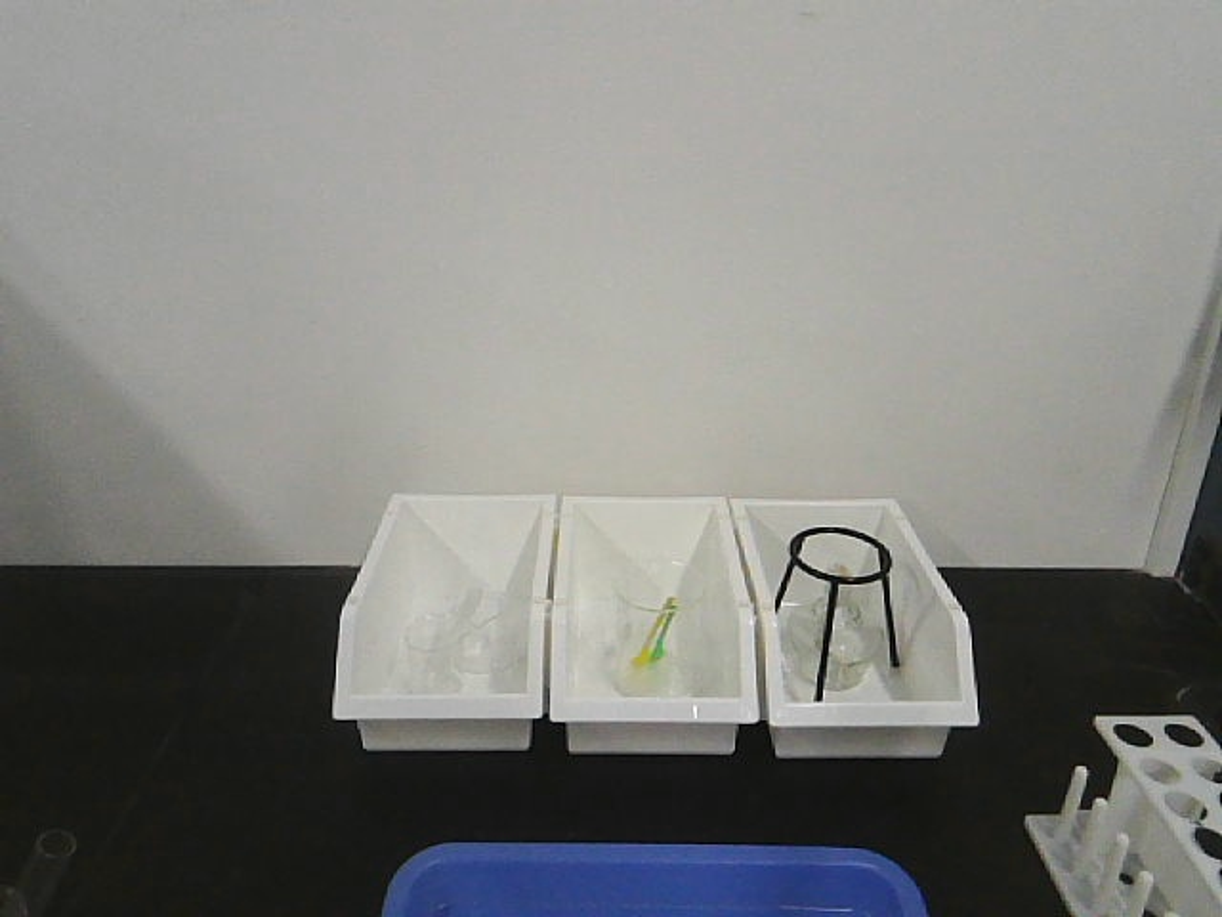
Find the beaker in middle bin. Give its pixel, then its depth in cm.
(650, 593), 89.3 cm
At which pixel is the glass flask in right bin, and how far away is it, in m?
(850, 661), 0.813 m
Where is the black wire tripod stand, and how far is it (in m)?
(886, 551), 0.846 m
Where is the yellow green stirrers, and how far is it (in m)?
(652, 652), 0.816 m
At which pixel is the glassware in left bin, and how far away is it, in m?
(438, 654), 0.824 m
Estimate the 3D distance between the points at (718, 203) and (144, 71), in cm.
49.6
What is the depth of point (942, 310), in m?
0.872
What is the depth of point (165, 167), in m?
0.816
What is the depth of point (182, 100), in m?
0.794
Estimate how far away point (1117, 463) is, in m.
0.927
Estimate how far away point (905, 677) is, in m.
0.808
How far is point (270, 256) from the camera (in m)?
0.852
